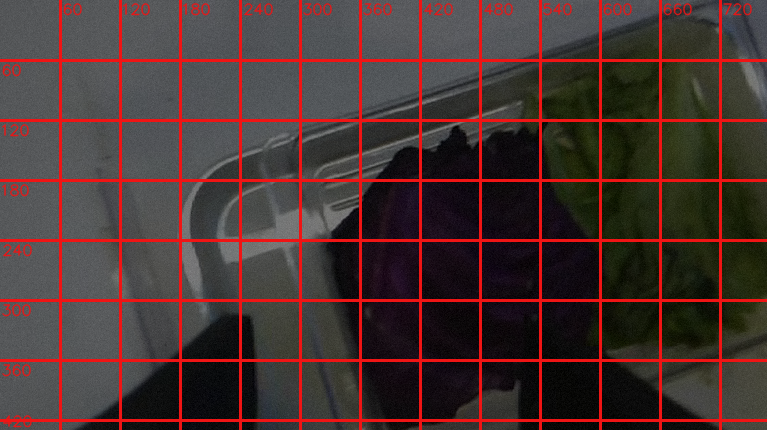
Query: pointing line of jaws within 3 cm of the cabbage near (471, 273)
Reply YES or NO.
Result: NO
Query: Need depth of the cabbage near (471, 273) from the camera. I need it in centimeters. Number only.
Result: 25.3
